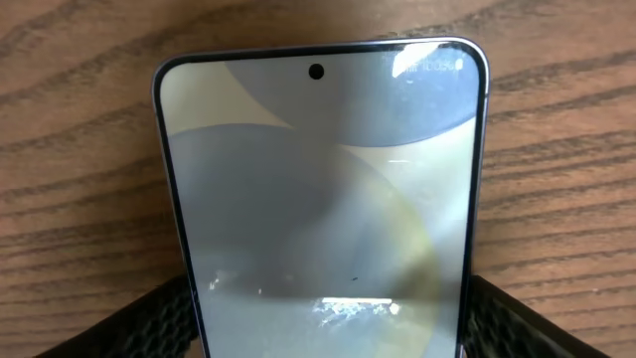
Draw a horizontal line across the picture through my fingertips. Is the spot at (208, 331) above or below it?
below
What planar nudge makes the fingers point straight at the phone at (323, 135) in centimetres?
right by 0.2 cm and up by 4.8 cm
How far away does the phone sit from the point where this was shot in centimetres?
approx. 7.5 cm
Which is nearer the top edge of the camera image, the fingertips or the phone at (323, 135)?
the phone at (323, 135)
